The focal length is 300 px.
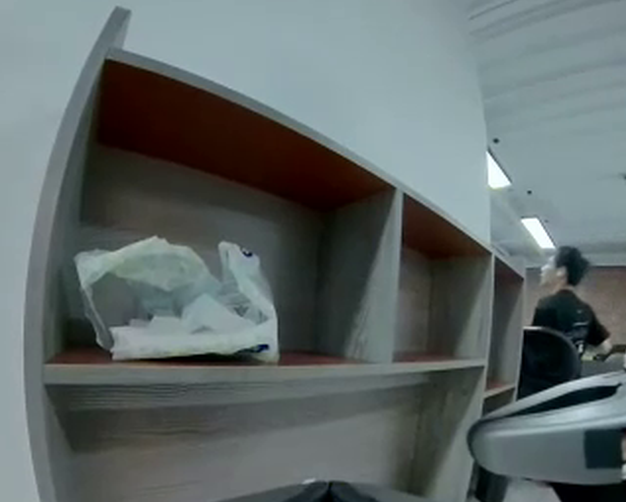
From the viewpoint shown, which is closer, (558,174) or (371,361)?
(371,361)

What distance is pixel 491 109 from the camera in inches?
84.82

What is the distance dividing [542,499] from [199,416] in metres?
0.795

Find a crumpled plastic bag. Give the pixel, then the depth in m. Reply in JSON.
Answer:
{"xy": [176, 300], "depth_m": 0.204}

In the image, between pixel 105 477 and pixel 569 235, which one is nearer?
pixel 105 477

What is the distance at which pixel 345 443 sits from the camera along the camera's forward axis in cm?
40.8

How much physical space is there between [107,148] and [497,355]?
88.0 cm

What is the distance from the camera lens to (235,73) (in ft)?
1.350

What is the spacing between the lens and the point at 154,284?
19.9 cm

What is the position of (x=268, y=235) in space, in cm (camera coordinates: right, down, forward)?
(-5.8, -2.1, 39.6)

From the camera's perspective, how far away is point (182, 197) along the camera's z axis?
33.7cm

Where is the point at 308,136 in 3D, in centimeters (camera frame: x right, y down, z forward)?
(-0.5, -11.0, 29.1)

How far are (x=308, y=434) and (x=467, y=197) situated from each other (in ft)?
2.411

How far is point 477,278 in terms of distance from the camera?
0.530 meters

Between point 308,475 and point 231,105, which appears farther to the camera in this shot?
point 308,475

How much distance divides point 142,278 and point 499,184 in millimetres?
2870

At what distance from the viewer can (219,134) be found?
11.49 inches

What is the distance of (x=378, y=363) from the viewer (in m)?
0.300
